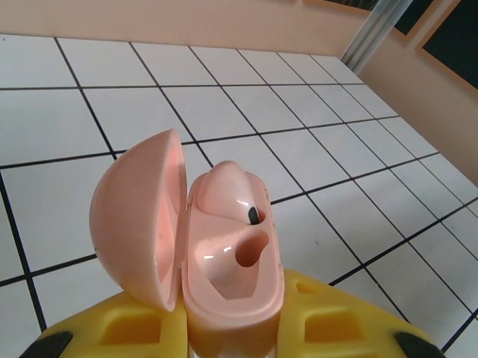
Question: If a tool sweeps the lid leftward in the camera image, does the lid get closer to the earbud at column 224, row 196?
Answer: no

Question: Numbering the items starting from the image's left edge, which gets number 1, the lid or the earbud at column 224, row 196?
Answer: the lid

